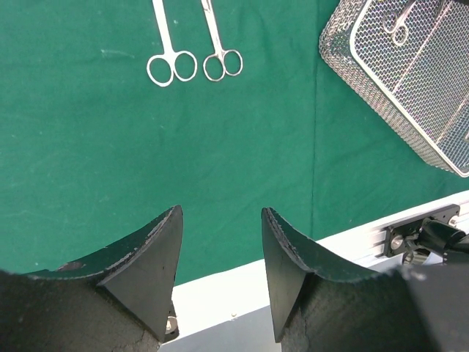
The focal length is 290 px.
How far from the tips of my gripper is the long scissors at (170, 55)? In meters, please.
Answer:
The long scissors at (170, 55) is 0.227 meters away.
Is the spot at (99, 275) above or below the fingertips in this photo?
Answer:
The spot at (99, 275) appears below the fingertips in the photo.
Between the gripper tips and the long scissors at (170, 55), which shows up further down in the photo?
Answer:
In the photo, the gripper tips appear further down.
